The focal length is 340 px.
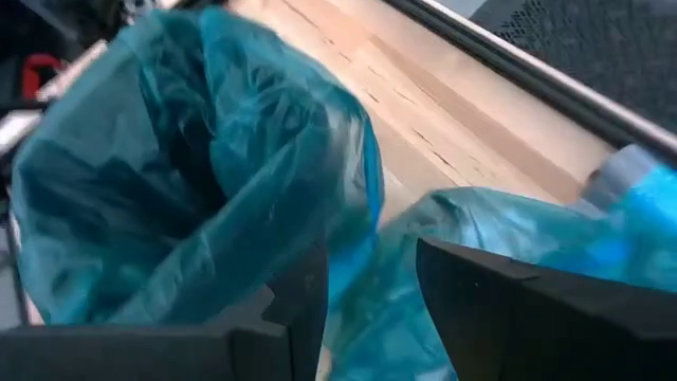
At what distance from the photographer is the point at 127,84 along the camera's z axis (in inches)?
9.87

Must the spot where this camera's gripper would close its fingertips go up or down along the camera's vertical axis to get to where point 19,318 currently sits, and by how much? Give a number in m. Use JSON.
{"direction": "down", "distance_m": 0.174}

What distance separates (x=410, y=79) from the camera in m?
0.463

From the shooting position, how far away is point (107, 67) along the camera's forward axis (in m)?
0.250

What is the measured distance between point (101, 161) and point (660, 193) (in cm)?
46.0

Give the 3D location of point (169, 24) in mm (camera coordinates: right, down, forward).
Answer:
(-127, -125, 253)

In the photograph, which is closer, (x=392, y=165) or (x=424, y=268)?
(x=424, y=268)

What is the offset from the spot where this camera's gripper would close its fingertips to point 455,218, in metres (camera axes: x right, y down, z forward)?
(0.079, 0.001, 0.154)

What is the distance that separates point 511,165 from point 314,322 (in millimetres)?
367

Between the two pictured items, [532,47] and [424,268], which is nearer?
[424,268]

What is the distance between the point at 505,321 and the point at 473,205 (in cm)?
21.4

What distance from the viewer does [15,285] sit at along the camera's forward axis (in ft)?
1.810

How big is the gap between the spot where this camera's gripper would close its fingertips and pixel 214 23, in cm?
21.3

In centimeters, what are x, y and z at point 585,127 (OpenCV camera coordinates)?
(26.8, -7.1, 36.8)

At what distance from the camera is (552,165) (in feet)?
1.205

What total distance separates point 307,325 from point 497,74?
17.58 inches

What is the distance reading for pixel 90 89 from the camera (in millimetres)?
244

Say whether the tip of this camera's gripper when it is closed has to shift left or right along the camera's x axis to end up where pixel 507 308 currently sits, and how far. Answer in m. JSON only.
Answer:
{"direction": "right", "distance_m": 0.020}

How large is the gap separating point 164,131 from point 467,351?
26.1 cm

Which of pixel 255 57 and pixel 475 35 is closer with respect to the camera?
pixel 255 57

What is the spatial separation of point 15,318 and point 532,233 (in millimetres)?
717

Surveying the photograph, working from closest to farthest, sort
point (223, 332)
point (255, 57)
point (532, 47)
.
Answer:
point (223, 332) → point (255, 57) → point (532, 47)

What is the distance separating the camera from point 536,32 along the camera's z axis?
652 millimetres

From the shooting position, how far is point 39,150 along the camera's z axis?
227 mm

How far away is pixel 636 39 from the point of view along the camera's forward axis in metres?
0.590

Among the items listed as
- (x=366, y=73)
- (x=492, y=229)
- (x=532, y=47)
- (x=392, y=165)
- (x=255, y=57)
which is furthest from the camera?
(x=532, y=47)

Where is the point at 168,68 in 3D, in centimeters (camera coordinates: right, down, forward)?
(-13.0, -9.5, 25.7)
